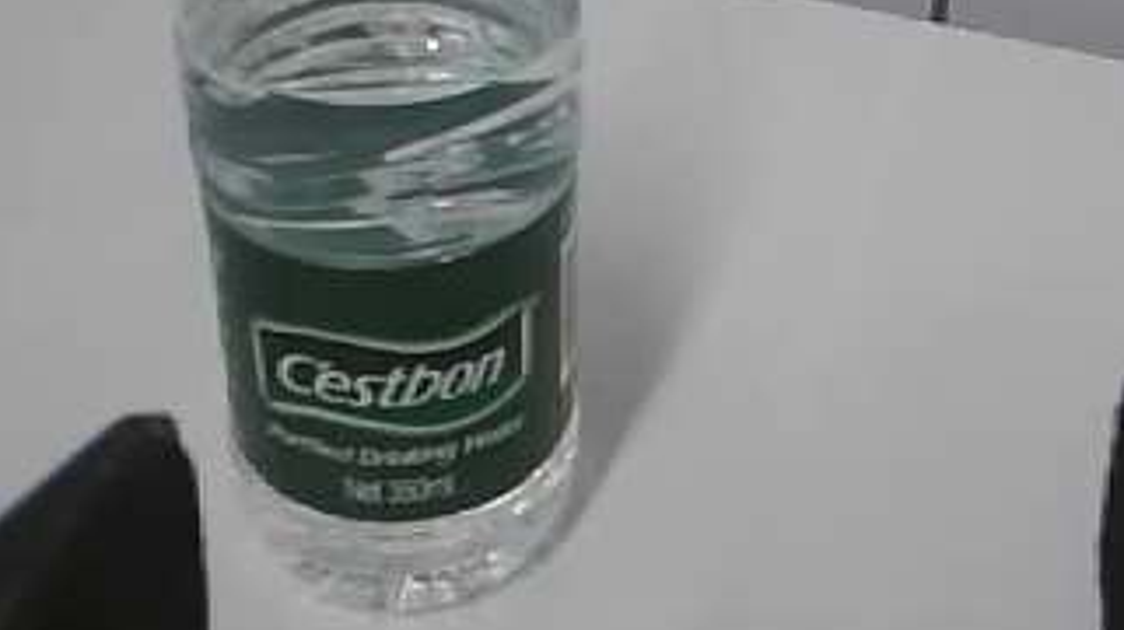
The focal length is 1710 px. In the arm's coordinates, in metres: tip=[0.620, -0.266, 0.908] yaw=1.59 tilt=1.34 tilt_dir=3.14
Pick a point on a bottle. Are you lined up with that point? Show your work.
Bottle: pixel (386, 278)
Where the gripper would land if lowered straight down: below the image
Error right in the image ~ -0.032 m
Error up in the image ~ 0.112 m
Image right, in the arm's axes = (cos(yaw), sin(yaw)) = (cos(1.59), sin(1.59)) = (-0.019, 1.000)
Image up, in the arm's axes = (-sin(yaw), cos(yaw)) = (-1.000, -0.019)
Move = error right * image right + error up * image up = -0.032 * (-0.019, 1.000) + 0.112 * (-1.000, -0.019) = (-0.111, -0.034) m
Target = tip + move = (0.620, -0.266) + (-0.111, -0.034) = (0.509, -0.300) m
Length of the move = sqrt((-0.111)**2 + (-0.034)**2) = 0.116 m
Lined up (within 0.02 m)? 0.116 >= 0.02, so no
